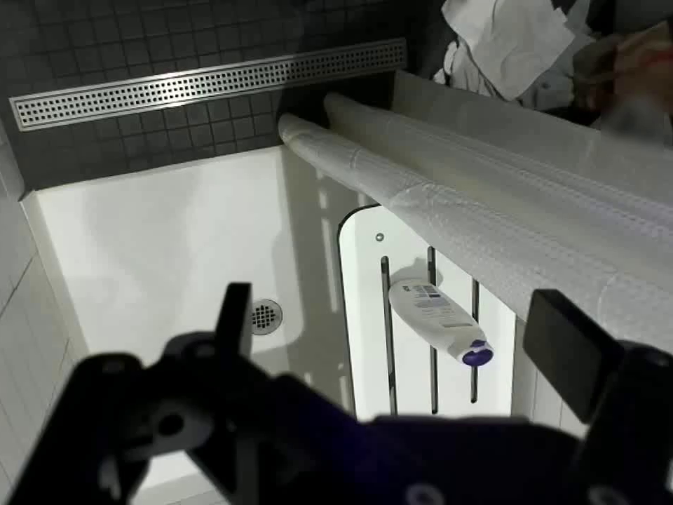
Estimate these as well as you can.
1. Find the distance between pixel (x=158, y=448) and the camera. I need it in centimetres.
11.1 centimeters
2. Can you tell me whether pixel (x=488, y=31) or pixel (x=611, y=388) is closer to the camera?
pixel (x=611, y=388)
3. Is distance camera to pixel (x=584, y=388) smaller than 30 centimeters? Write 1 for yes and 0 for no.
1
